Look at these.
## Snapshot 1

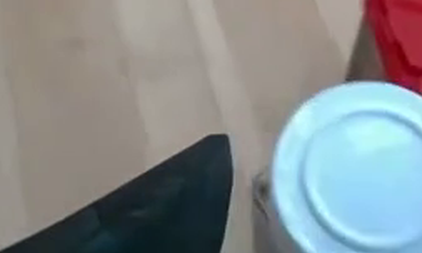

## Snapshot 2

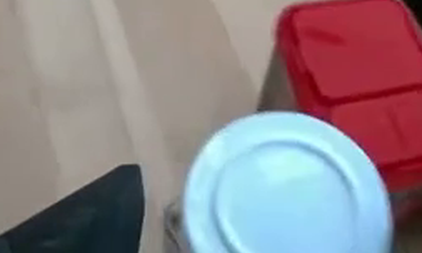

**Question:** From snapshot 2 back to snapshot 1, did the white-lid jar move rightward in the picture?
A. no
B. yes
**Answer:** B

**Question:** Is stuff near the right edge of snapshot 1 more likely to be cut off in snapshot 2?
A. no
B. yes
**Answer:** A

